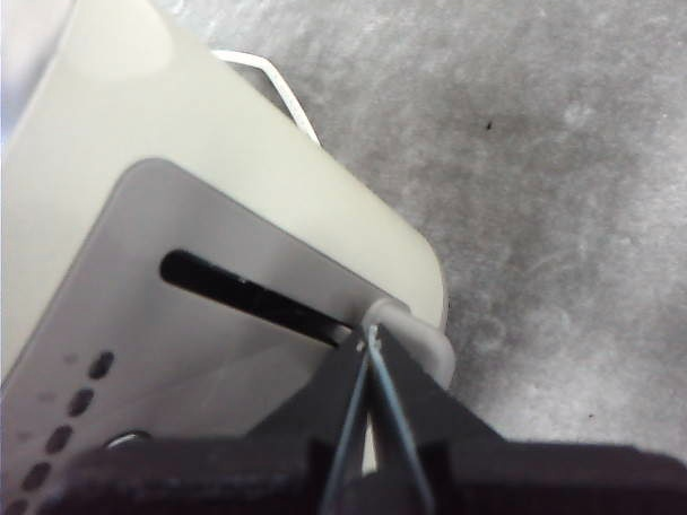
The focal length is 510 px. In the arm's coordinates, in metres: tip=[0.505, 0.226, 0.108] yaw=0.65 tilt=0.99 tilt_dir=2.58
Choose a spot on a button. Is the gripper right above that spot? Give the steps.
Button: at (419, 340)
Spot straight below the gripper: (482, 428)
Gap right in the picture ≈ 0.003 m
Gap up in the picture ≈ 0.013 m
Picture right, in the arm's axes = (cos(yaw), sin(yaw)) = (cos(0.65), sin(0.65)) = (0.796, 0.605)
Picture up, in the arm's axes = (-sin(yaw), cos(yaw)) = (-0.605, 0.796)
Move = gap right × picture right + gap up × picture up = 0.003 × (0.796, 0.605) + 0.013 × (-0.605, 0.796) = (-0.005, 0.012) m
New position = tip + move = (0.505, 0.226) + (-0.005, 0.012) = (0.500, 0.238) m
Length of the move = √((-0.005)² + 0.012²) = 0.013 m
Lined up (within 0.02 m)? 0.013 < 0.02, so yes
